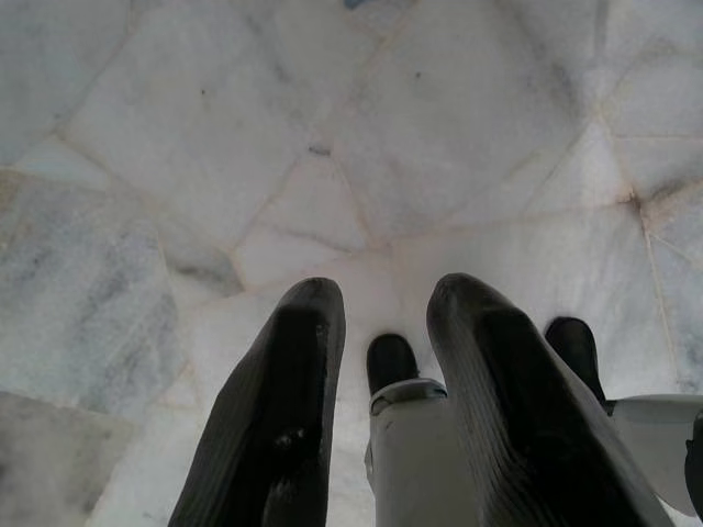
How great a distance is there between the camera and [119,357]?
0.666 meters

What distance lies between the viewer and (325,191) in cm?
65.2

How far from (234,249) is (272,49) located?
0.301 m

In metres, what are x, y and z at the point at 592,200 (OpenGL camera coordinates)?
(0.344, 0.093, -0.644)

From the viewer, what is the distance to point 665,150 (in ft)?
2.119

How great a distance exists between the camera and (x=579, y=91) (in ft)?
2.124

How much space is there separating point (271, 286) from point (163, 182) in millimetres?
227

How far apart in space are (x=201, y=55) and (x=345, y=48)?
0.216 meters

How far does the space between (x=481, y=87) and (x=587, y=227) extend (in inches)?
10.02

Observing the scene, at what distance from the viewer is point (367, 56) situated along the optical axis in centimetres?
65.2

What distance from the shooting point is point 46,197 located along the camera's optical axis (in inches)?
26.57

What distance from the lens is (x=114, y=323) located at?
668mm

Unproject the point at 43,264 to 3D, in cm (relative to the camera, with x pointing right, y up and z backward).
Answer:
(-47.3, 0.1, -67.5)

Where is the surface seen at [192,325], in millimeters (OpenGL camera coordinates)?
(-240, -91, -662)

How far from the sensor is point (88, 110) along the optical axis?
0.674 meters

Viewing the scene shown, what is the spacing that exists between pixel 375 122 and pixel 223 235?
277mm

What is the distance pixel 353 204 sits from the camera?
0.650 m

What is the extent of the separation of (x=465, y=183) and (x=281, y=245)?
0.921 feet
